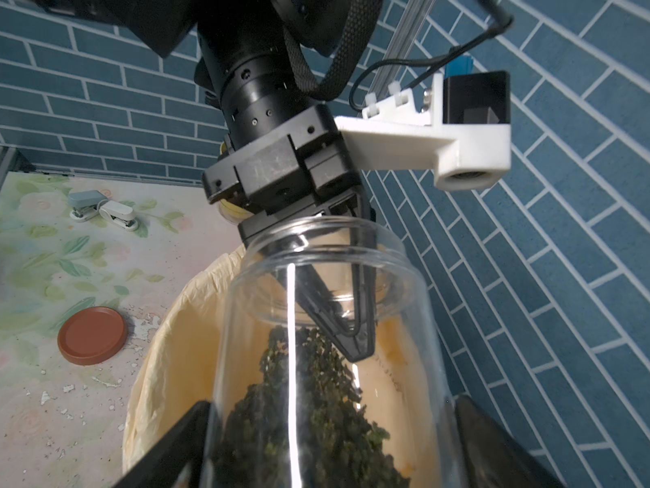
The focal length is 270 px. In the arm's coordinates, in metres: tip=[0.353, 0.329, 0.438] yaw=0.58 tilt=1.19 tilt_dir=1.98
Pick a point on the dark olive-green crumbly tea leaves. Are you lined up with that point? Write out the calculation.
Dark olive-green crumbly tea leaves: at (311, 406)
Going straight down, the gripper lands at: (327, 409)
Offset right in the image ≈ -0.015 m
Offset up in the image ≈ -0.005 m
Image right, in the arm's axes = (cos(yaw), sin(yaw)) = (cos(0.58), sin(0.58)) = (0.836, 0.548)
Image up, in the arm's axes = (-sin(yaw), cos(yaw)) = (-0.548, 0.836)
Move = offset right × image right + offset up × image up = -0.015 × (0.836, 0.548) + (-0.005) × (-0.548, 0.836) = (-0.010, -0.012) m
New position = tip + move = (0.353, 0.329) + (-0.010, -0.012) = (0.343, 0.317) m
Length of the move = √((-0.010)² + (-0.012)²) = 0.016 m
Lined up (within 0.02 m)? 0.016 < 0.02, so yes
